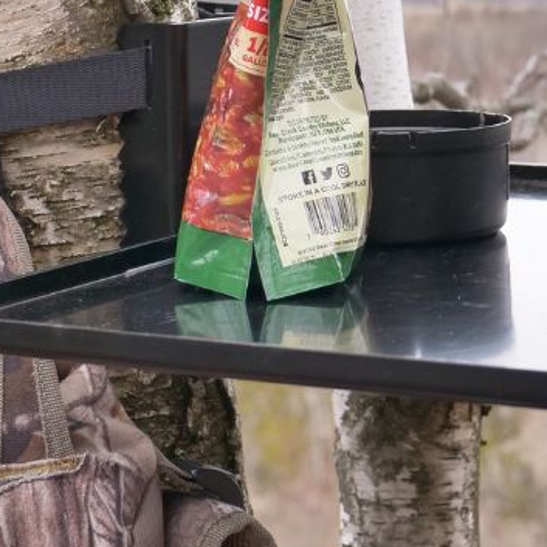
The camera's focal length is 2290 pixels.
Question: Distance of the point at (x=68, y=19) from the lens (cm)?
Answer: about 105.7 cm

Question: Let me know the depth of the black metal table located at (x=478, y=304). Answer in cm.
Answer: about 88.4 cm

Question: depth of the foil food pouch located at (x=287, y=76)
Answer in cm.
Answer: about 93.0 cm

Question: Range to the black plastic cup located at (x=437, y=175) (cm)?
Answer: about 99.1 cm

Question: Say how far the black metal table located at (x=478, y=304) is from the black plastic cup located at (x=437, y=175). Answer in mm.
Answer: about 114 mm

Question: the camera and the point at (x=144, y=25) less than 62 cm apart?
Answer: no

